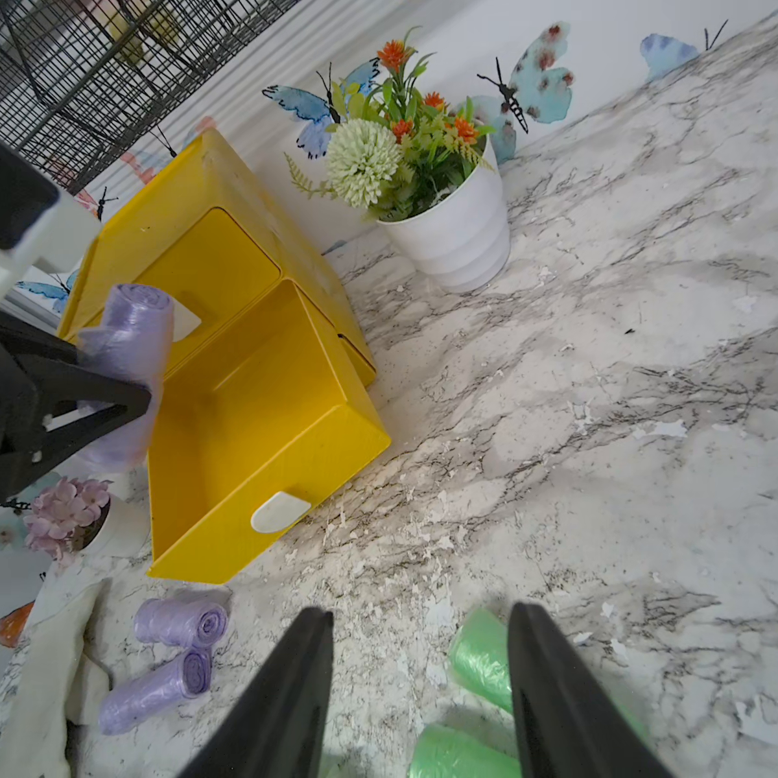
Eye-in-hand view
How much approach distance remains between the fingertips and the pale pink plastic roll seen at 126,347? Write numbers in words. Six inches.
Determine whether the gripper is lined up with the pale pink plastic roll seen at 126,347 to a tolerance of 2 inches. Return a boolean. False
